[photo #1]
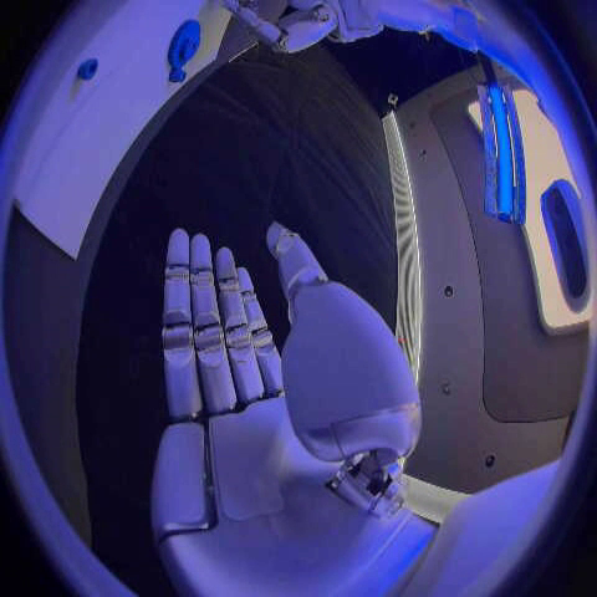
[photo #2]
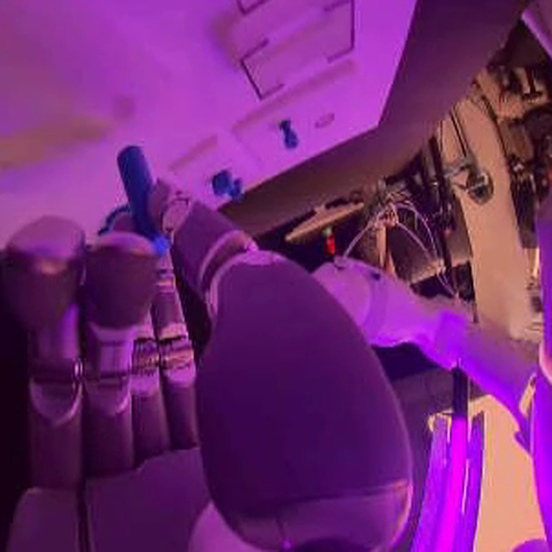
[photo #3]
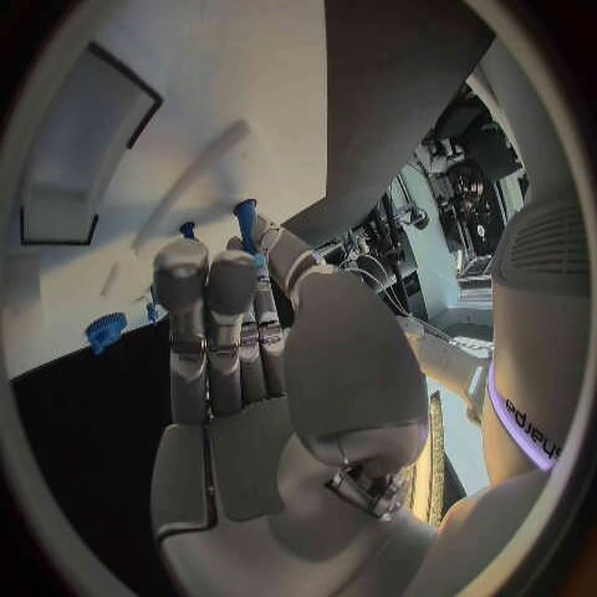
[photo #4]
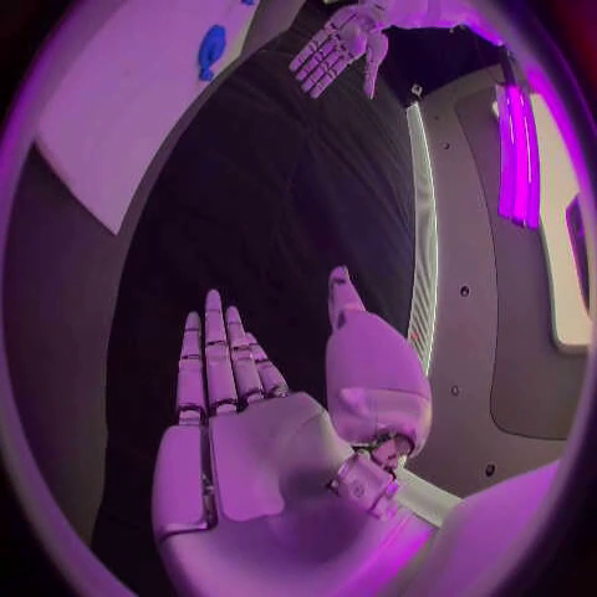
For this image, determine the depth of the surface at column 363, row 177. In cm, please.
107cm

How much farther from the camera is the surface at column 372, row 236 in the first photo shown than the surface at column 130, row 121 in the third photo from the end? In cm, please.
122cm

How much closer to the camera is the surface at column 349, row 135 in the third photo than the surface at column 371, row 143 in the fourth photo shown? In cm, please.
103cm

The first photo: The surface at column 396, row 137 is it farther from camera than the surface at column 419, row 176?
Yes

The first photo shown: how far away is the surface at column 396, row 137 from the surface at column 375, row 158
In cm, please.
90cm

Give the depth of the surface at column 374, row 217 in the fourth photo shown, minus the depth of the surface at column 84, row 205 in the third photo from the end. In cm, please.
96cm

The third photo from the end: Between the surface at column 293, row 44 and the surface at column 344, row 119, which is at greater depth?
The surface at column 344, row 119

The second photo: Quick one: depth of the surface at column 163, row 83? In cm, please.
12cm

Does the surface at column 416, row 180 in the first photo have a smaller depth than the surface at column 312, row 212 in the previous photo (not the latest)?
No

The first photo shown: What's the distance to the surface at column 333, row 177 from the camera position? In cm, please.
107cm

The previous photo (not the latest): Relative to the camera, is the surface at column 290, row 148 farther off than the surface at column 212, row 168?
Yes

